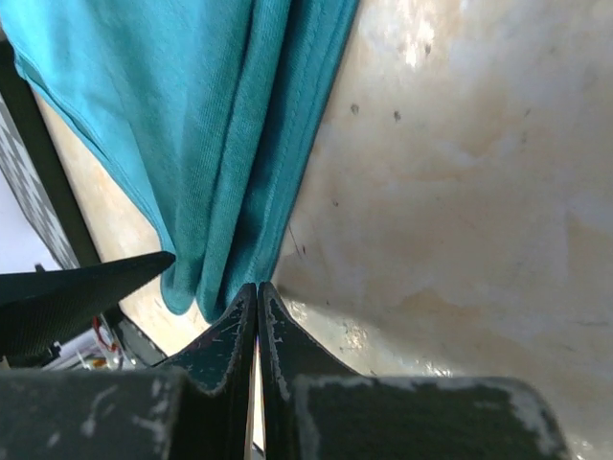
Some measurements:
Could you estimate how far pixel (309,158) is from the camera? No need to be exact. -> 10cm.
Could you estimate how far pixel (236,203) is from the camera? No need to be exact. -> 13cm.
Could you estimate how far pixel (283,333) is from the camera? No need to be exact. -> 10cm.
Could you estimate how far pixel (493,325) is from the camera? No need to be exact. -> 9cm.
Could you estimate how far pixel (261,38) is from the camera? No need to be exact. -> 9cm.
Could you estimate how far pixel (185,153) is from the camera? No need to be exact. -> 13cm.
